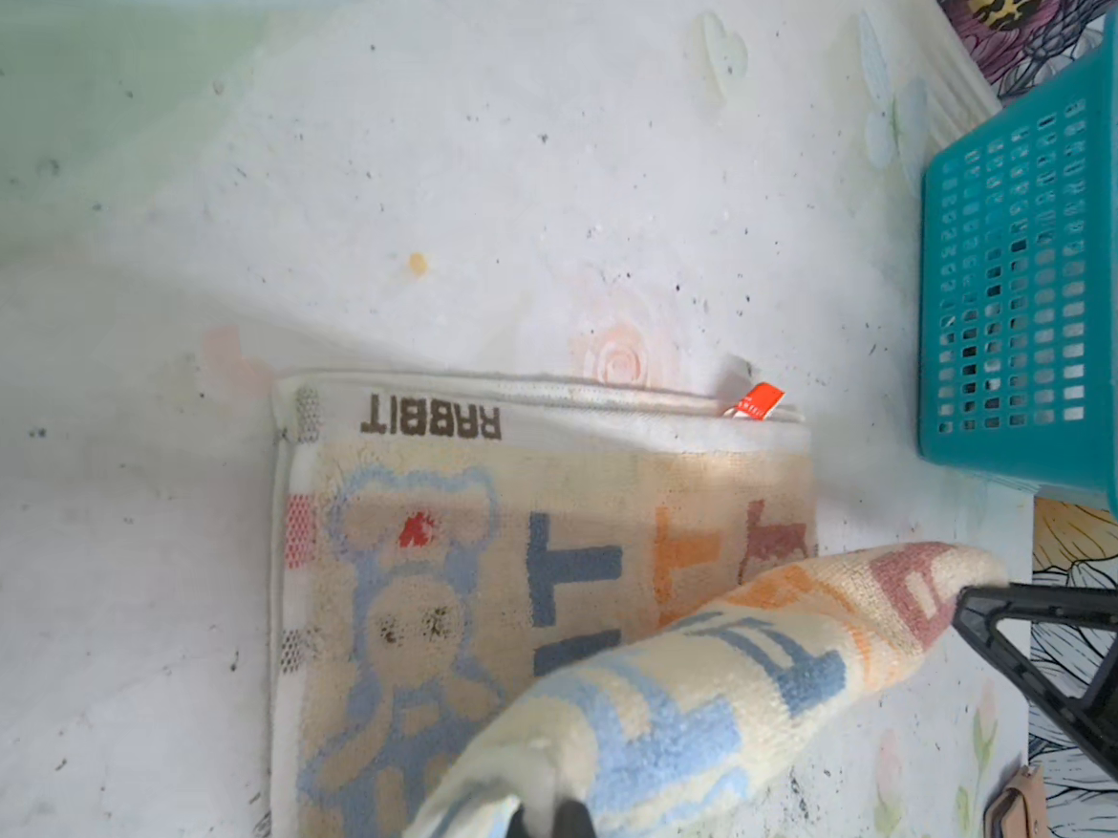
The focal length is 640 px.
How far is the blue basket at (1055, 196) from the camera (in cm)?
33.5
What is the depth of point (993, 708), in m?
0.524
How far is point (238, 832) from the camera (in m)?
0.155
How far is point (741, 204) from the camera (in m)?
0.296
